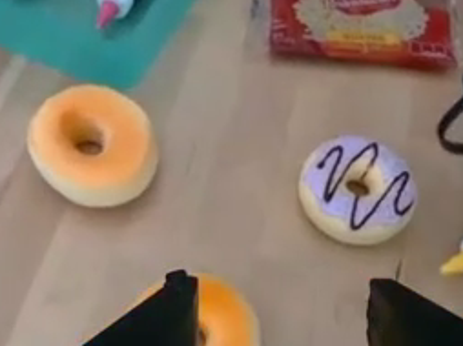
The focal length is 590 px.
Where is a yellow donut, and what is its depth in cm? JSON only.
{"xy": [93, 144], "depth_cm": 43.9}
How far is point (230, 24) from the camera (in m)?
0.52
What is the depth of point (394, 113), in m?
0.48
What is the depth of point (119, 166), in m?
0.40
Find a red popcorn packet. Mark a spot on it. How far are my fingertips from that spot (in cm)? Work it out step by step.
Where the fingertips would meet: pixel (281, 302), depth ~ 11.0 cm
Red popcorn packet: pixel (361, 15), depth ~ 51.4 cm
Forward = object depth - fingertip depth = 51.4 - 11.0 = 40.4 cm
Right of the fingertips ~ 10.8 cm
Down from the fingertips ~ -18.0 cm
Distance = sqrt(forward**2 + right**2 + down**2) = sqrt(40.4**2 + 10.8**2 + (-18.0)**2) = 45.5 cm
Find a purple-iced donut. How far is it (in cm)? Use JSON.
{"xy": [360, 192], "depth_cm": 41.7}
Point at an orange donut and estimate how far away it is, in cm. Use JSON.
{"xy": [219, 343], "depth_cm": 35.6}
